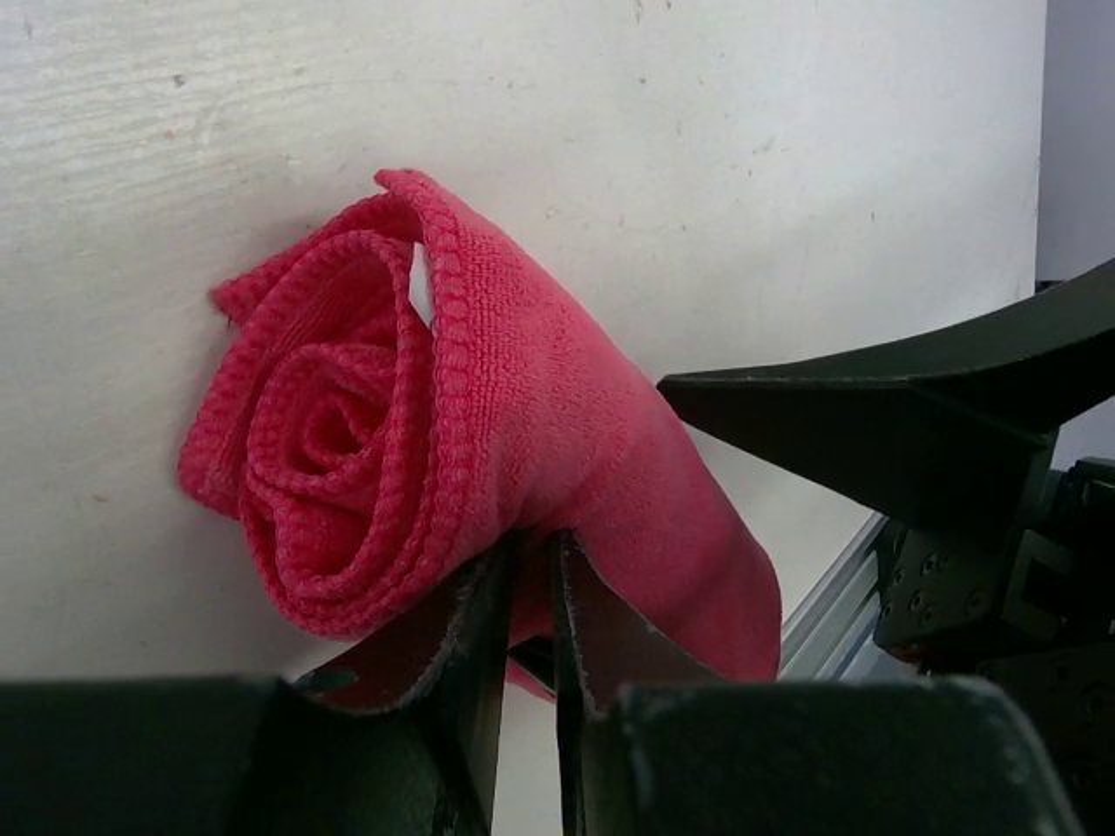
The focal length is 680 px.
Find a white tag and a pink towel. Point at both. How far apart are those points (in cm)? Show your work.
White tag: pixel (420, 295), depth ≈ 11.3 cm
Pink towel: pixel (373, 448), depth ≈ 11.6 cm
Gap in the image plane ≈ 2.7 cm
Depth gap = 11.6 - 11.3 = 0.3 cm
Distance = √(gap in the image plane² + depth gap²) = √(2.7² + 0.3²) = 2.7 cm
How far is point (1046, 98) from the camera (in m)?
0.545
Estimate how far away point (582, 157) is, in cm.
19.6
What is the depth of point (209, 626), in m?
0.142
